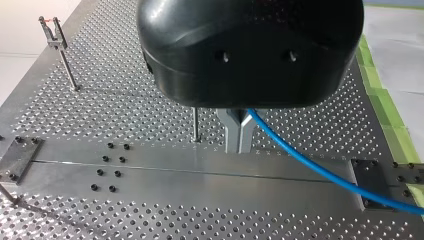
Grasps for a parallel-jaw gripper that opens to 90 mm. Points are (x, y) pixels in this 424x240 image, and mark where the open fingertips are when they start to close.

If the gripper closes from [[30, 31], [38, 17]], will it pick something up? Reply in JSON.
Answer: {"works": false, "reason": "misses"}

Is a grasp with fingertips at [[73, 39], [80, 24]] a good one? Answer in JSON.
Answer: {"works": false, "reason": "misses"}

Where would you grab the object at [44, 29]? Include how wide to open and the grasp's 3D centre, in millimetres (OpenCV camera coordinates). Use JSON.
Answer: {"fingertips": [[36, 32], [69, 32]], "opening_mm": 62, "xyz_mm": [-303, -177, 574]}

